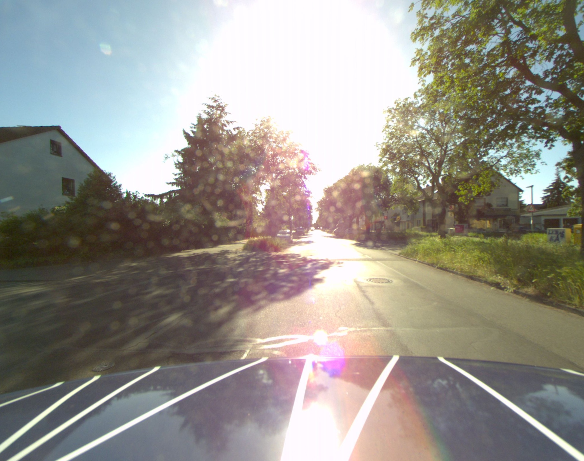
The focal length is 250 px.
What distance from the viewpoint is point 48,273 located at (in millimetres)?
10970

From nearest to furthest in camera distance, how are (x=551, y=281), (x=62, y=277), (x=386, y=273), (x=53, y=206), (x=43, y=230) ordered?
(x=551, y=281) < (x=386, y=273) < (x=62, y=277) < (x=43, y=230) < (x=53, y=206)

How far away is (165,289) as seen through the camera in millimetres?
7441

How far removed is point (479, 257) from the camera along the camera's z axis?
782cm

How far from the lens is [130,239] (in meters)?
14.0

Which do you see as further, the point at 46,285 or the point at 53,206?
the point at 53,206

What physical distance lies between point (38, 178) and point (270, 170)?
15424 mm

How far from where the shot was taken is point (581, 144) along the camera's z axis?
22.0ft

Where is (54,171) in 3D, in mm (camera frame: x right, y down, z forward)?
(-16705, -4169, 19370)

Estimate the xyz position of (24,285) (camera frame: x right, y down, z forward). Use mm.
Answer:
(-8919, 1849, 9251)

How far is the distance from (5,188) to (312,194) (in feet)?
107

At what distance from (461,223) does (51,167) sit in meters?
43.0

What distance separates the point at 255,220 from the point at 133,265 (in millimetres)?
32264

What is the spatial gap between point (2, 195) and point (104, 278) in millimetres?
12526

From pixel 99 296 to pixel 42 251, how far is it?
8.95 metres

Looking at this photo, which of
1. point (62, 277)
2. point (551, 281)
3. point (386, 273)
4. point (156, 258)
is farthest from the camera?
point (156, 258)

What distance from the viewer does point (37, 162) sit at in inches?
718

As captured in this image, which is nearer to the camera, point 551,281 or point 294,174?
point 551,281

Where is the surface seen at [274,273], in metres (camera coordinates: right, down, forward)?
(-0.60, 1.59, 9.47)

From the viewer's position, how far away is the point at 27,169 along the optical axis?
17.6 m

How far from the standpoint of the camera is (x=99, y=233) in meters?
13.1

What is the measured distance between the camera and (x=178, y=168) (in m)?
27.0

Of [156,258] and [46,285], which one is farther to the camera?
[156,258]
